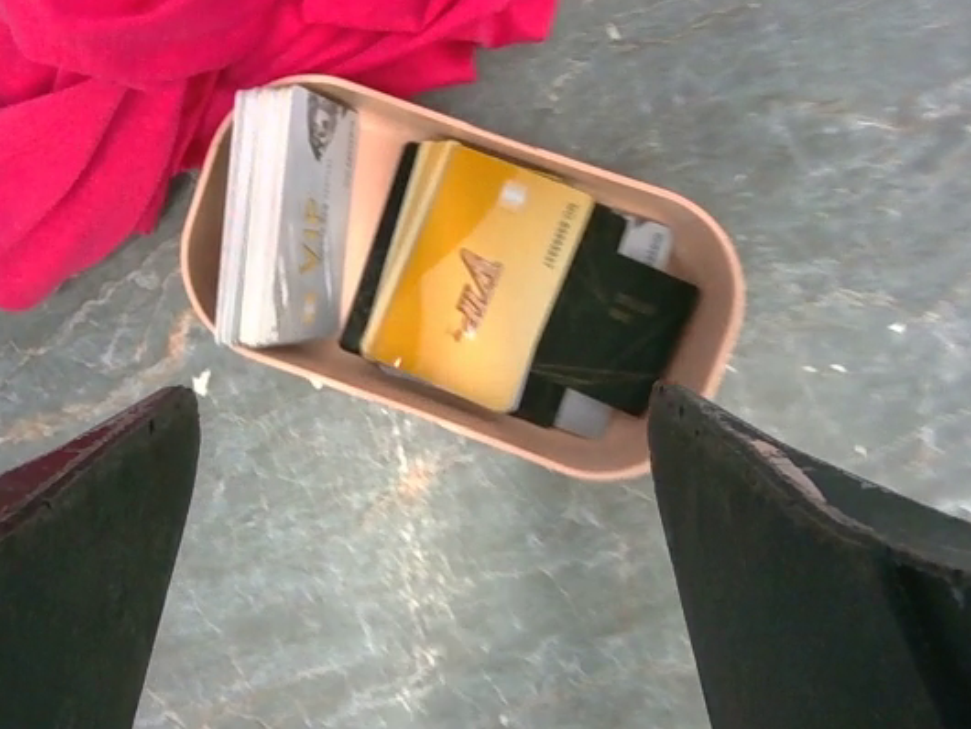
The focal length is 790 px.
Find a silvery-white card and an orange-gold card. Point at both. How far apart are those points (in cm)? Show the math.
Silvery-white card: at (323, 121), depth ≈ 28.1 cm
Orange-gold card: at (479, 270), depth ≈ 29.1 cm
Difference in the image plane ≈ 7.6 cm
Depth difference = 29.1 − 28.1 = 1.0 cm
Total distance = √(difference in the image plane² + depth difference²) = √(7.6² + 1.0²) = 7.7 cm
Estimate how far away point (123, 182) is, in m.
0.281
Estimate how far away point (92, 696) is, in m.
0.099
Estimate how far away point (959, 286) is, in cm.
29.5
